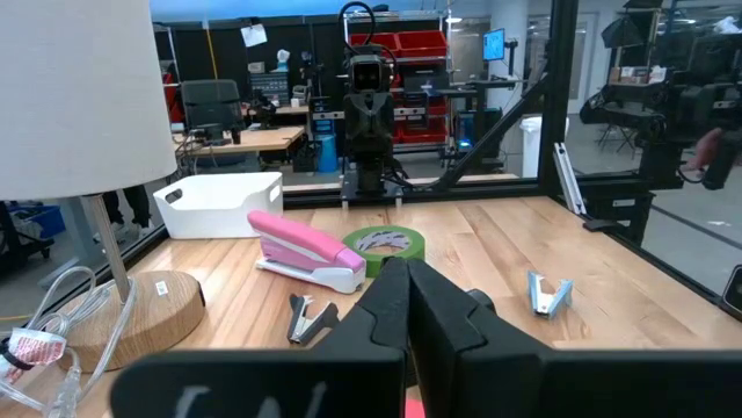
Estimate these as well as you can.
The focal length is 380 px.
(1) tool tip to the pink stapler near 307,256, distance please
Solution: 37.7cm
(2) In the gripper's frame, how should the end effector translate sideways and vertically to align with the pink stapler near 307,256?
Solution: left 9.5cm, then down 15.7cm
